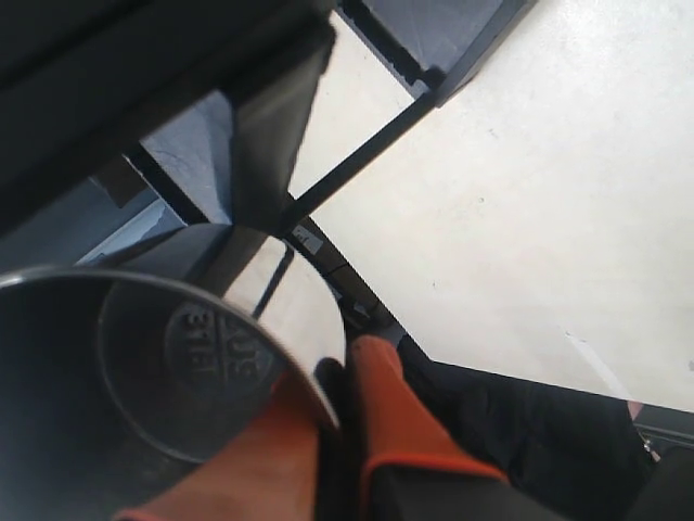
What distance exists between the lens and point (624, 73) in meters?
0.243

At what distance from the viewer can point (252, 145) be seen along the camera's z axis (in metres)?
0.107

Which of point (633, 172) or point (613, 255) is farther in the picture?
point (613, 255)

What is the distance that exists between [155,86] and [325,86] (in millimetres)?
394

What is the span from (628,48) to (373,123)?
22.2cm

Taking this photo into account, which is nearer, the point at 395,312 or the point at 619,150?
the point at 619,150

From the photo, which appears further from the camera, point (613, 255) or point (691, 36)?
point (613, 255)

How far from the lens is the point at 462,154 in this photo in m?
0.373

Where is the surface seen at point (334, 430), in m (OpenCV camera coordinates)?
(-0.002, 0.031, 0.087)

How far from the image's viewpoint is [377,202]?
1.723ft

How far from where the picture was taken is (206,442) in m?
0.137

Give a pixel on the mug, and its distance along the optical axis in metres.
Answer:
(164, 359), 0.136 metres

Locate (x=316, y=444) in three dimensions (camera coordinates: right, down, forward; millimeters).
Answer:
(-4, 30, 77)

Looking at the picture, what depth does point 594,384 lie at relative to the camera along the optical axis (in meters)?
0.450

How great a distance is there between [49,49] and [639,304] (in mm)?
359

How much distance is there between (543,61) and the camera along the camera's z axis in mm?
271

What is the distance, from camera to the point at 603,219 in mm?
314
